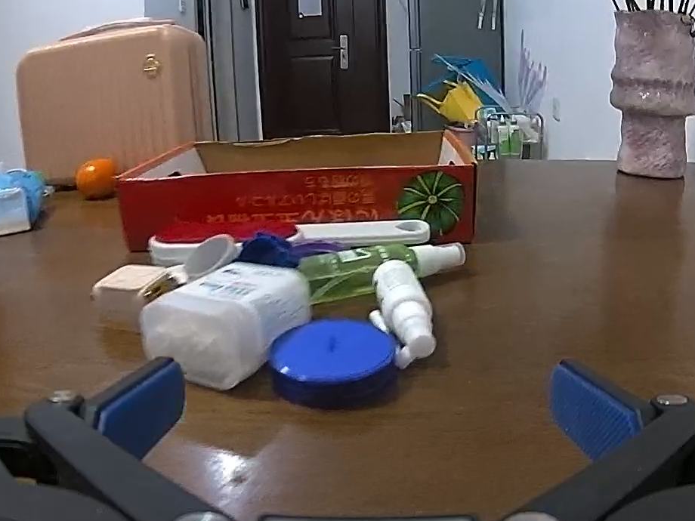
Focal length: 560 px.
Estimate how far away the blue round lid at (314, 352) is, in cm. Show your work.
Actual span: about 6.4 cm
Edge pixels: (270, 352), (394, 352)
Span in pixels = 394 - 270 = 124 px
Depth = focal length * actual span / span in pixels = 560 * 6.4 / 124 = 28.9 cm
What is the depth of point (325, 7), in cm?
484.6
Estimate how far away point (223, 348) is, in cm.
27.6
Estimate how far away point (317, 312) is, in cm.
37.4
